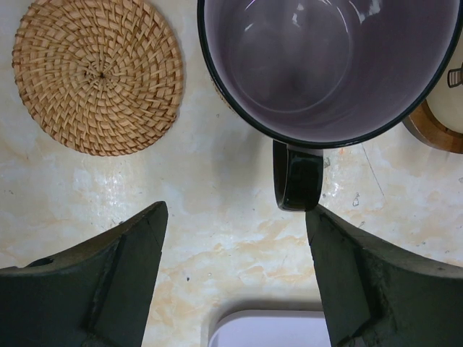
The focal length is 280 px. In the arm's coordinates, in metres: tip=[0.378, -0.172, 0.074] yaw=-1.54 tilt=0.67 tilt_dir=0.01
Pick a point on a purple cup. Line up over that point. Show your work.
Purple cup: pixel (325, 65)
Where the gripper would land: (236, 185)
Offset right in the picture ~ 0.051 m
Offset up in the picture ~ 0.077 m
Picture right, in the arm's axes = (cos(yaw), sin(yaw)) = (cos(-1.54), sin(-1.54)) = (0.031, -1.000)
Picture up, in the arm's axes = (-sin(yaw), cos(yaw)) = (1.000, 0.031)
Move = offset right * picture right + offset up * picture up = 0.051 * (0.031, -1.000) + 0.077 * (1.000, 0.031) = (0.079, -0.049) m
Target = tip + move = (0.378, -0.172) + (0.079, -0.049) = (0.457, -0.221) m
Length of the move = sqrt(0.079**2 + (-0.049)**2) = 0.093 m
Lined up already (within 0.02 m)? 0.093 >= 0.02, so no
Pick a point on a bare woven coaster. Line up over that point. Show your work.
Bare woven coaster: pixel (98, 72)
Where the gripper would land: (236, 185)
Offset right in the picture ~ -0.088 m
Offset up in the picture ~ 0.077 m
Picture right, in the arm's axes = (cos(yaw), sin(yaw)) = (cos(-1.54), sin(-1.54)) = (0.031, -1.000)
Picture up, in the arm's axes = (-sin(yaw), cos(yaw)) = (1.000, 0.031)
Move = offset right * picture right + offset up * picture up = -0.088 * (0.031, -1.000) + 0.077 * (1.000, 0.031) = (0.074, 0.090) m
Target = tip + move = (0.378, -0.172) + (0.074, 0.090) = (0.452, -0.082) m
Length of the move = sqrt(0.074**2 + 0.090**2) = 0.117 m
Lined up already (within 0.02 m)? 0.117 >= 0.02, so no
